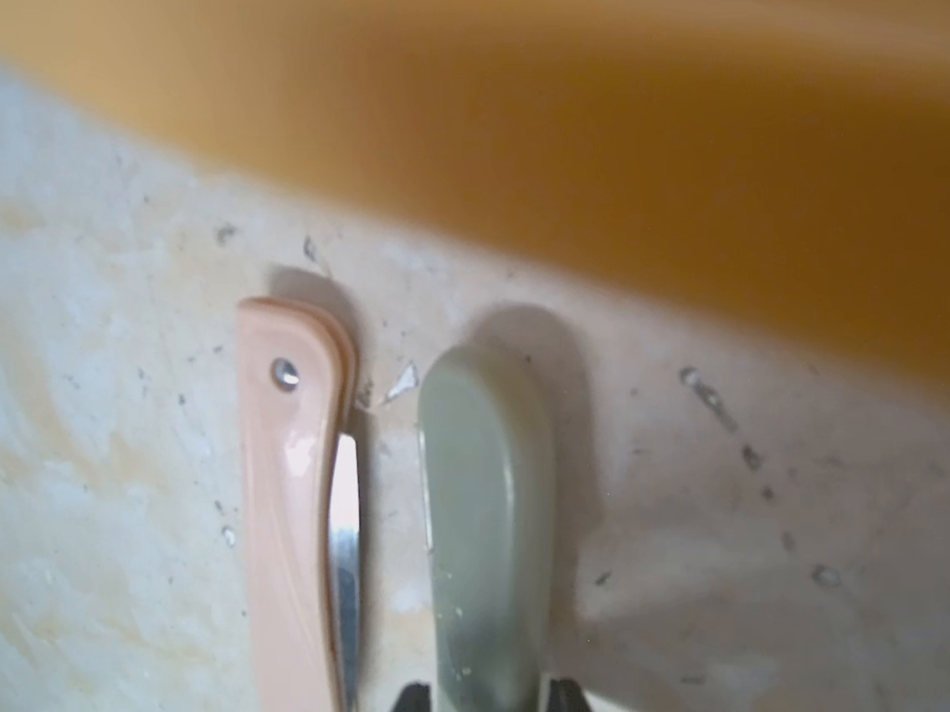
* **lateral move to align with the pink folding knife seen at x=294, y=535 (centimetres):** 4 left
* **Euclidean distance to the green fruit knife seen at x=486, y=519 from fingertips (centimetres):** 3
